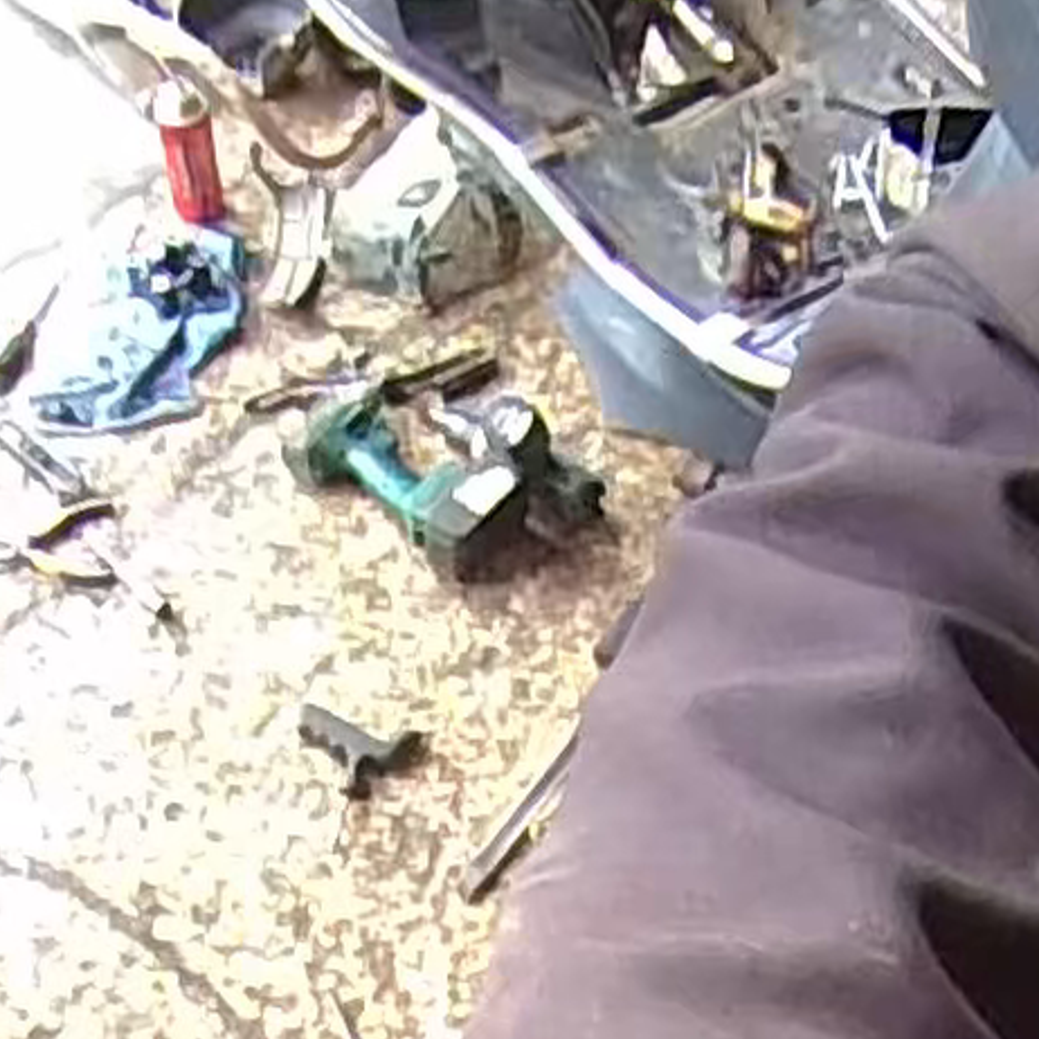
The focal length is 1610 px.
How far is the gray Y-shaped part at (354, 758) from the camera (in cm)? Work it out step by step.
Endpoints: (297, 723), (424, 754)
Physical size ≈ 12.3 cm
Size in the image = √((424 - 297)² + (754 - 723)²) = 131 px
Distance from the camera = focal length · physical size / size in the image = 1610 · 12.3 / 131 = 151.2 cm
